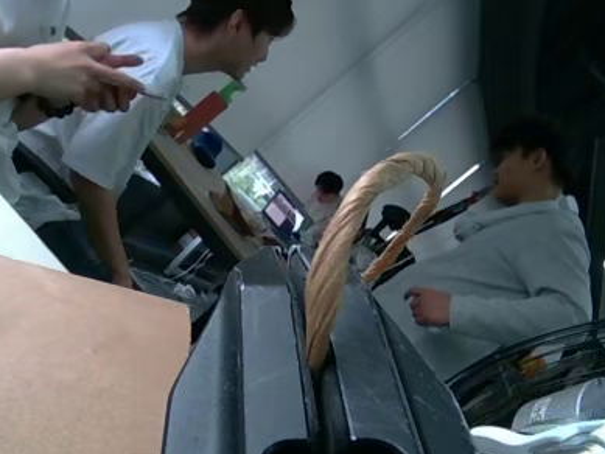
[request] I want to know how far the handle at <328, 272> is from the camera.
[reply] about 7.3 cm
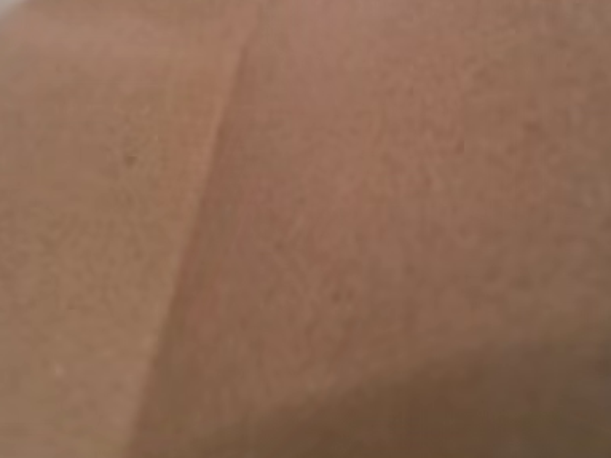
[request] I want to know how far the point at <503, 221> is from the camera.
[reply] about 12.2 cm
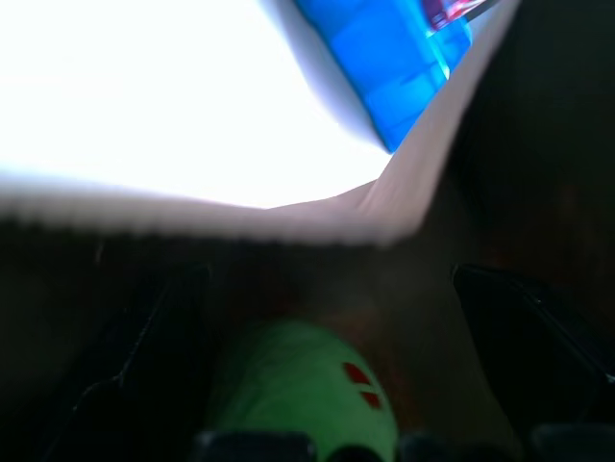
[request] I want to know how far the point at <561, 338> is from the camera.
[reply] about 6.5 cm
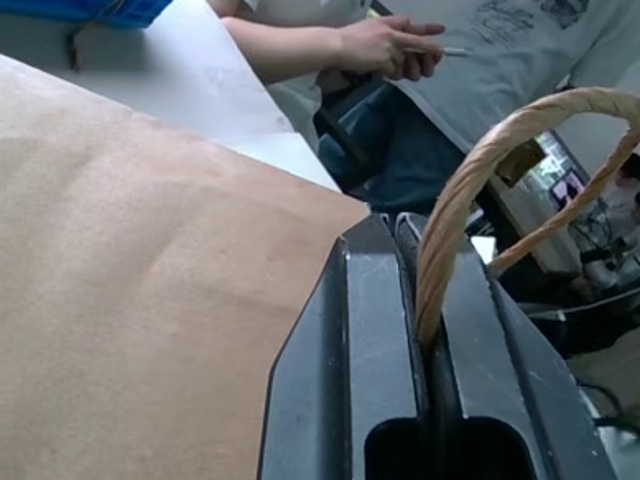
[request] I want to know how far the point at <2, 60> is from the camera.
[reply] about 21.3 cm
